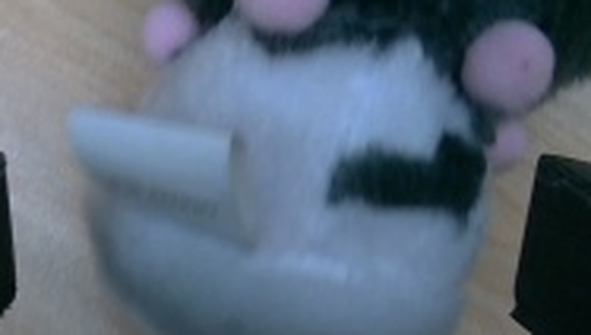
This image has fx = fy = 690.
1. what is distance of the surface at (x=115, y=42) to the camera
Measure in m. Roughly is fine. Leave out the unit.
0.12
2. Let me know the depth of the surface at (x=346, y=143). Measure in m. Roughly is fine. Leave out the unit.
0.07
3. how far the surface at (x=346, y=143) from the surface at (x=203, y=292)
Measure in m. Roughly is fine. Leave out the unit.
0.02
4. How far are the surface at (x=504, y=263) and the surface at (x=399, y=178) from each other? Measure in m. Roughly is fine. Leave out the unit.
0.06
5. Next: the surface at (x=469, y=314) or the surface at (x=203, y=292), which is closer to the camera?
surface at (x=203, y=292)
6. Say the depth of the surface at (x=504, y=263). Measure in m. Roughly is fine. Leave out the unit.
0.13
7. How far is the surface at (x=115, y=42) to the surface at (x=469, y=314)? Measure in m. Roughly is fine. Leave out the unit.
0.08
